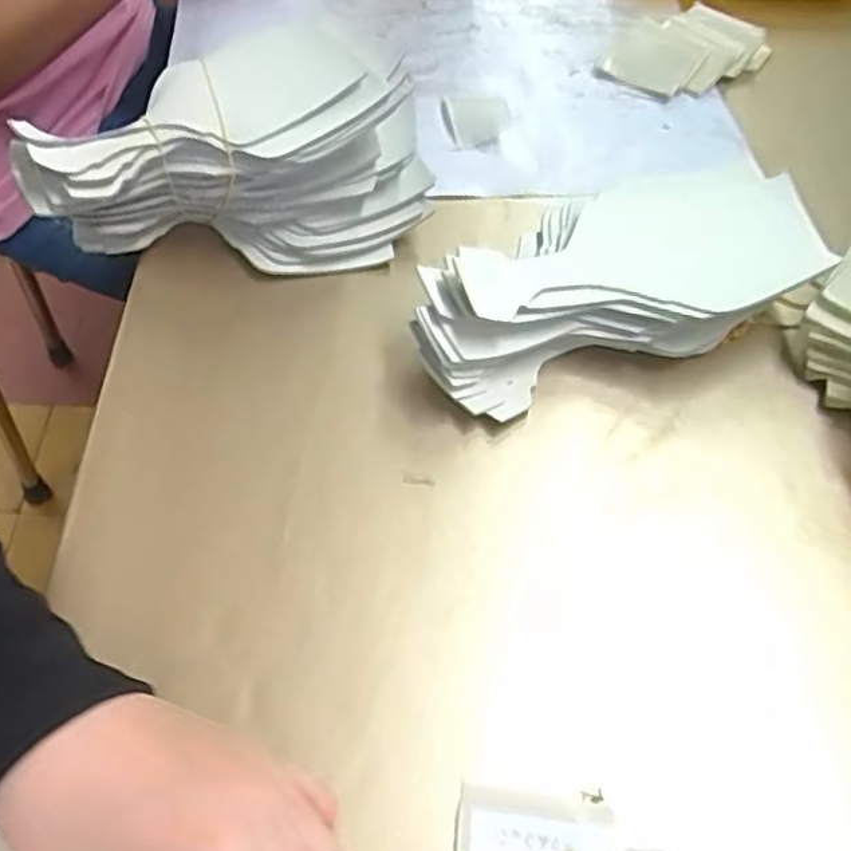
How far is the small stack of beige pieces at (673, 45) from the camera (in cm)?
56.3
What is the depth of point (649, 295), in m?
0.399
